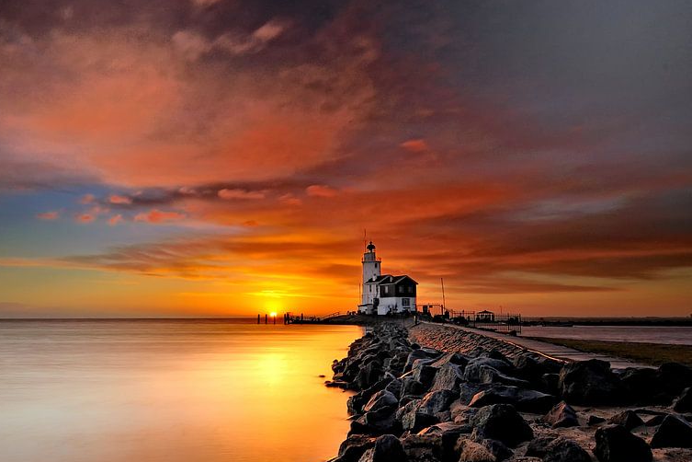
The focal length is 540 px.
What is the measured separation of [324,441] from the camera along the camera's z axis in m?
11.6

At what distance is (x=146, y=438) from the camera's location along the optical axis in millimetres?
12195

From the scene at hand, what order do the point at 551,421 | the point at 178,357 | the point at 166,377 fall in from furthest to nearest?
the point at 178,357, the point at 166,377, the point at 551,421

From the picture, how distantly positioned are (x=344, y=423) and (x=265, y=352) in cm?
2909

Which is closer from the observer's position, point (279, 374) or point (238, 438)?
point (238, 438)

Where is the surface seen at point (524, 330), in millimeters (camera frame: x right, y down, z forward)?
(19981, 11227, 60026)

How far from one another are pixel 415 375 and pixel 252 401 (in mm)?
7583

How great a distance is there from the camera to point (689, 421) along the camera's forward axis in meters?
6.99

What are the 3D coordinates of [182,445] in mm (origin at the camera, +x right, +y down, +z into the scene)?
(-3459, 4553, 11438)

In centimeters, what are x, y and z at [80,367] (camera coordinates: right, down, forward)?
(-1426, 736, 2914)

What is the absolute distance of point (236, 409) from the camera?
639 inches

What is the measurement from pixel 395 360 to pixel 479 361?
26.1ft

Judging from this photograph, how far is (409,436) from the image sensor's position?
24.3 feet

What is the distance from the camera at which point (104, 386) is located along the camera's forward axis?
840 inches

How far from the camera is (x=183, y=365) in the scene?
30.0m

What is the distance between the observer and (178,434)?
493 inches

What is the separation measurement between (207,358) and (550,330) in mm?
40469

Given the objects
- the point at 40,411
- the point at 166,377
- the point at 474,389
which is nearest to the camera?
the point at 474,389

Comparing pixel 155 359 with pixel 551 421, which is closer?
pixel 551 421

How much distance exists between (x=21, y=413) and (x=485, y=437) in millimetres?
14430

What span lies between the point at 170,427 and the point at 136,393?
6997 mm

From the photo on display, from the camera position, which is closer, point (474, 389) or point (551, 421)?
point (551, 421)

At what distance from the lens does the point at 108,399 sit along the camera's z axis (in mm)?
18087
